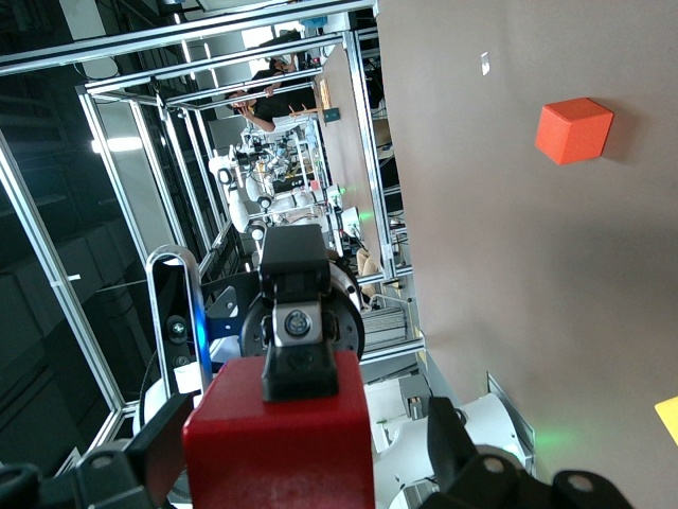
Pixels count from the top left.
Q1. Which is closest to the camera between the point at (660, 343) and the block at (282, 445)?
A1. block at (282, 445)

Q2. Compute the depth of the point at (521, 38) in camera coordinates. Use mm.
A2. 534

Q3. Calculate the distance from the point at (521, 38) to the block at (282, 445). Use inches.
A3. 23.5

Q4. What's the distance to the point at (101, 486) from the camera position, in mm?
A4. 98

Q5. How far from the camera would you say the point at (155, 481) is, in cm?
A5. 11.8

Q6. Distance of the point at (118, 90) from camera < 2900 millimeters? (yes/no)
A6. yes

